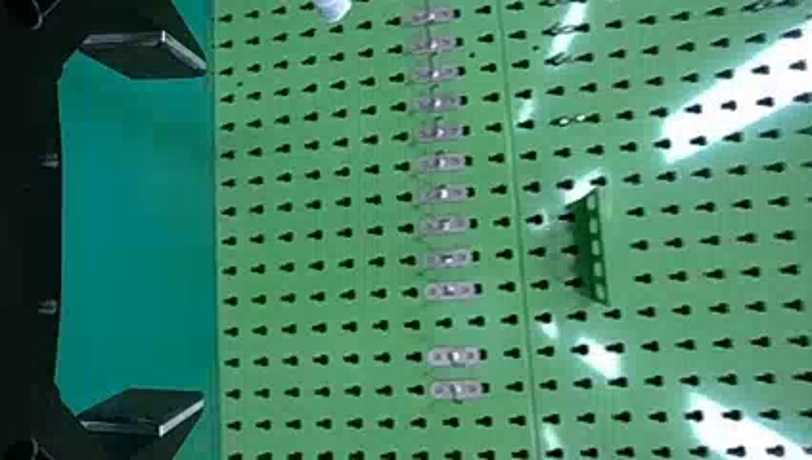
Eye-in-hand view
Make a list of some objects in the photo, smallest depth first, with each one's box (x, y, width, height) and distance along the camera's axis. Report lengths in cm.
1. silver metal bracket: [431, 380, 54, 21], 62.2 cm
2. silver metal bracket: [427, 347, 54, 21], 63.1 cm
3. silver metal bracket: [425, 282, 56, 19], 63.8 cm
4. silver metal bracket: [425, 249, 50, 19], 64.0 cm
5. silver metal bracket: [421, 215, 50, 21], 64.3 cm
6. silver metal bracket: [421, 184, 50, 21], 65.1 cm
7. silver metal bracket: [419, 153, 48, 19], 65.7 cm
8. silver metal bracket: [417, 123, 48, 19], 66.2 cm
9. silver metal bracket: [416, 96, 47, 17], 66.7 cm
10. silver metal bracket: [414, 65, 48, 17], 66.9 cm
11. silver metal bracket: [412, 36, 48, 20], 67.3 cm

